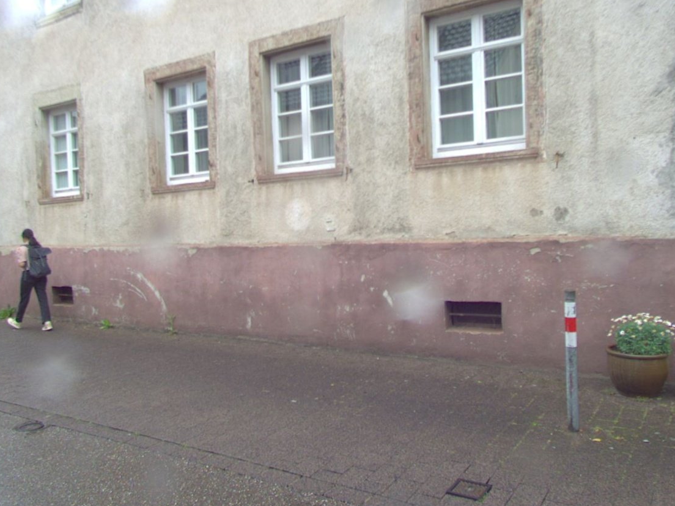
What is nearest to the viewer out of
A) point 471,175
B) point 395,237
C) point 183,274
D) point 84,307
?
point 471,175

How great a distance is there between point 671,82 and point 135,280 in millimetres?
6953

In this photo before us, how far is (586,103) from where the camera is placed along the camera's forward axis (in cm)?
551

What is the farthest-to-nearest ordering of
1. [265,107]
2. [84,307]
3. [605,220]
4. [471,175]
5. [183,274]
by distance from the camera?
1. [84,307]
2. [183,274]
3. [265,107]
4. [471,175]
5. [605,220]

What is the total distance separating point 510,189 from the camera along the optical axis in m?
5.90

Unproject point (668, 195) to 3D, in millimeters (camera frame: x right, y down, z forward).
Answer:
(2757, -471, 5223)

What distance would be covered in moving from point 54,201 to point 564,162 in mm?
7927

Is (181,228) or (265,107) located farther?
(181,228)

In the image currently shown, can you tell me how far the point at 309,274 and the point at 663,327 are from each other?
3.62 metres

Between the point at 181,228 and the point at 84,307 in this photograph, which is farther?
the point at 84,307

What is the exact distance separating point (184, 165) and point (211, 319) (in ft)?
8.13

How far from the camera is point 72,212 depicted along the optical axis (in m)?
9.57

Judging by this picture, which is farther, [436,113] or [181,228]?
[181,228]

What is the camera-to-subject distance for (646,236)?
205 inches

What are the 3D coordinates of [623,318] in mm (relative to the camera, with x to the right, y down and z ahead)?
(2303, 509, 5056)

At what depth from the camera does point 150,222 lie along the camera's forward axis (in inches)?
340

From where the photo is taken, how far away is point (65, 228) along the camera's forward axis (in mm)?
9749

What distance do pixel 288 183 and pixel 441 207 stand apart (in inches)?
78.0

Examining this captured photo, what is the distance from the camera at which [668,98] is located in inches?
204

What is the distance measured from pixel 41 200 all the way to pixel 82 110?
174cm

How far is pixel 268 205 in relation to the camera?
24.4 feet

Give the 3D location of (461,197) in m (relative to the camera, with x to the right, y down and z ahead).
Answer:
(1.23, -0.54, 6.14)

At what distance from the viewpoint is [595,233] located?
5437 mm
